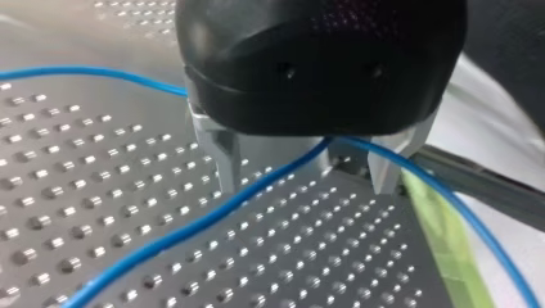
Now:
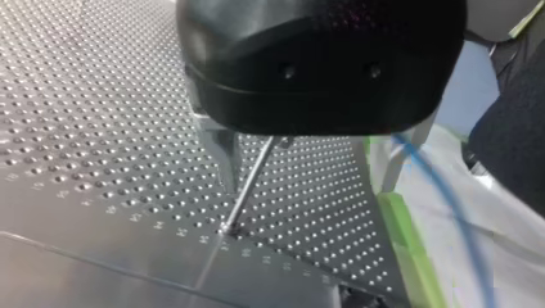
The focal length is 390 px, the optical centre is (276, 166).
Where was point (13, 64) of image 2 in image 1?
out of view
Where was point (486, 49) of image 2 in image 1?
out of view
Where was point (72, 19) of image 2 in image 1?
out of view
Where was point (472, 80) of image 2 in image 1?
out of view
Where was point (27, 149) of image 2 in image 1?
out of view
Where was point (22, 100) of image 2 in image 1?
out of view
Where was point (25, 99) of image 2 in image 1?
out of view
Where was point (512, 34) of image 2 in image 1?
out of view
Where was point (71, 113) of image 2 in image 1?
out of view
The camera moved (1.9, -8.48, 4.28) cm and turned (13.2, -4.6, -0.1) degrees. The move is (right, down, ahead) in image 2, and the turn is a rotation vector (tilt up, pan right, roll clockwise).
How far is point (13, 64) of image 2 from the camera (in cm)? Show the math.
Same point in image 1: out of view, so can't triangulate
Depth by eye ~ 43.0 cm
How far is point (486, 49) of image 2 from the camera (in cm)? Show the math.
Same point in image 1: out of view, so can't triangulate
Depth by eye ~ 130.6 cm
